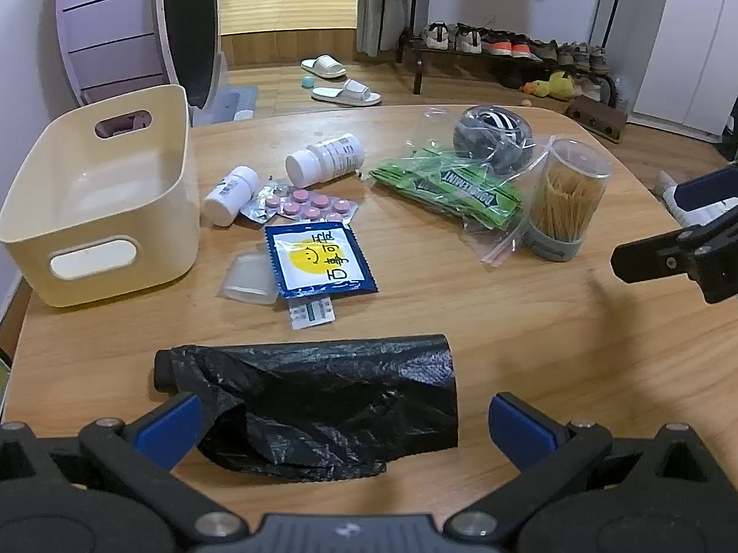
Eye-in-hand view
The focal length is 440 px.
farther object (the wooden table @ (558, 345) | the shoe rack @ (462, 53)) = shoe rack
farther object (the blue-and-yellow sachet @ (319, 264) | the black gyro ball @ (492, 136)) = black gyro ball
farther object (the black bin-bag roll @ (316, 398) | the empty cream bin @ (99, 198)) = empty cream bin
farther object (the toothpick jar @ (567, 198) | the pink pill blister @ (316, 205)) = pink pill blister
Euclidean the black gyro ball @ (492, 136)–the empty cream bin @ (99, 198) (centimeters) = 34.3
